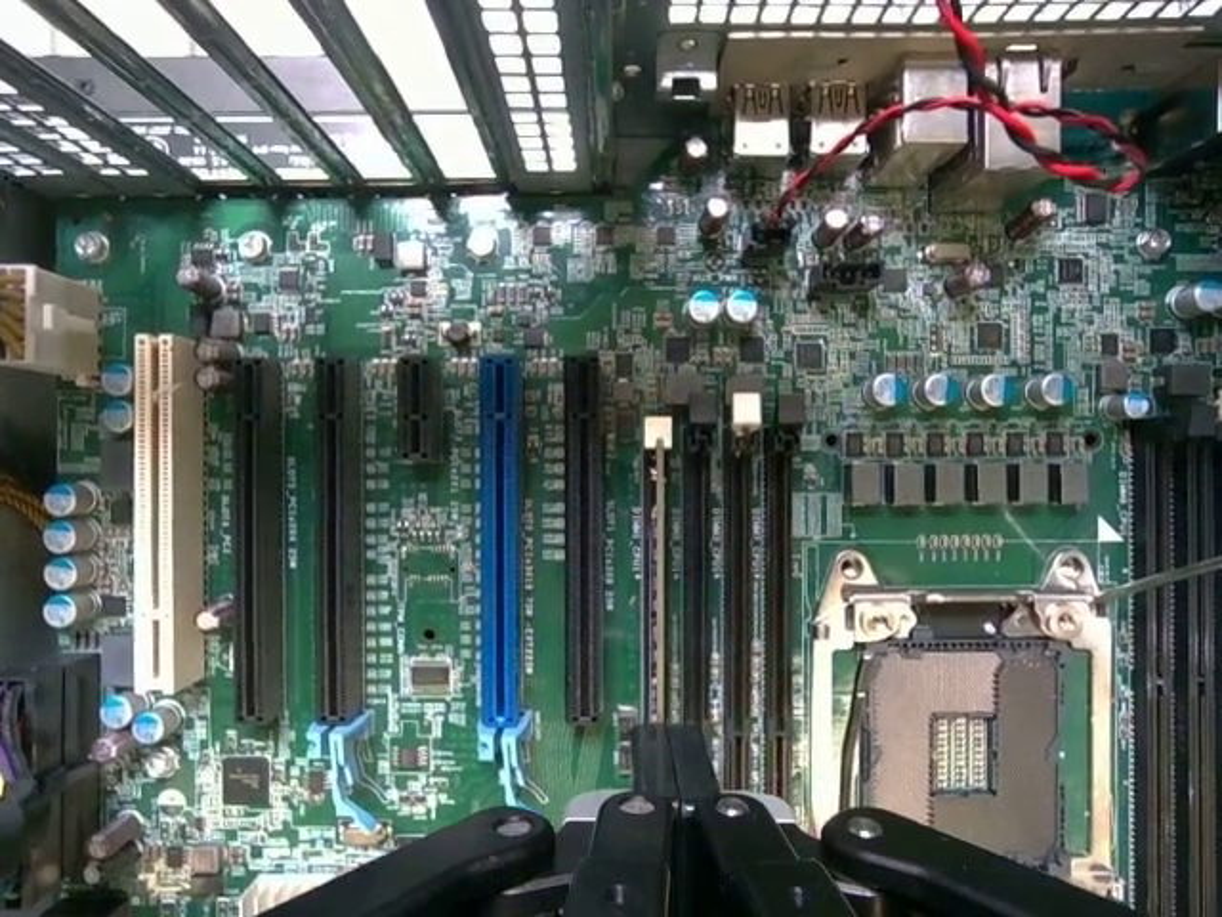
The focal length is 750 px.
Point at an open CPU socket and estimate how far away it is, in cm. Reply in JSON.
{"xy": [965, 717], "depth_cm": 19.0}
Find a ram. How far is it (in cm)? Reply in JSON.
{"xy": [659, 575], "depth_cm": 18.5}
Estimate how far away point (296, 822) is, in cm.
19.1
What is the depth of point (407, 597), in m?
0.19
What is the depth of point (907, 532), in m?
0.19
